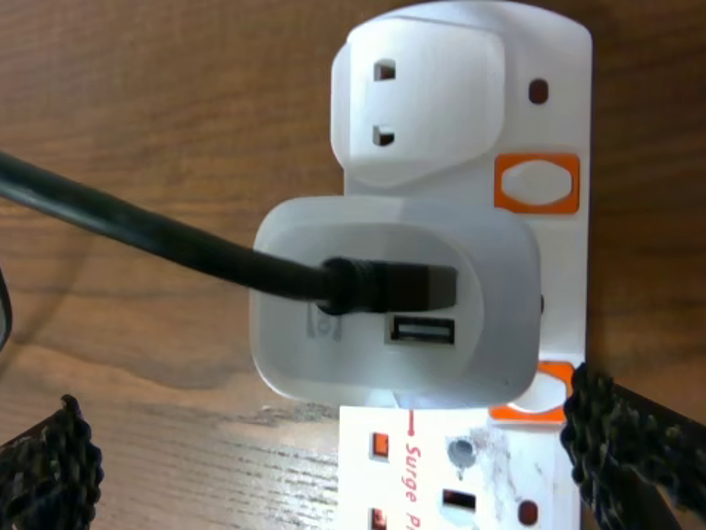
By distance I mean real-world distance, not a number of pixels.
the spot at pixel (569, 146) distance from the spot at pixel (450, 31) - 4.3 centimetres
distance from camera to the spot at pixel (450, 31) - 12.7 centimetres
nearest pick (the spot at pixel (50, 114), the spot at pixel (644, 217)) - the spot at pixel (644, 217)
